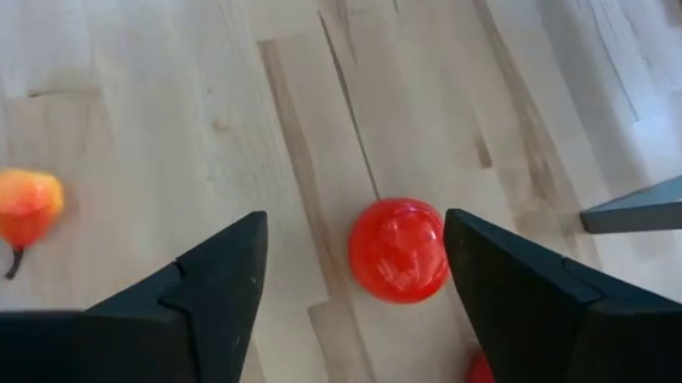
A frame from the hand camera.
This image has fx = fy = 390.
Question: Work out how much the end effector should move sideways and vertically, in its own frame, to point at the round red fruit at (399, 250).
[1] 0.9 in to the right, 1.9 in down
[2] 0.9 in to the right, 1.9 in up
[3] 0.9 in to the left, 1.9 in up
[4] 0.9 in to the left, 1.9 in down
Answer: 1

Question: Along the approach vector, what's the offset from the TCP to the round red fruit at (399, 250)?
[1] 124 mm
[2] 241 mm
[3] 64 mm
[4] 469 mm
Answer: 3

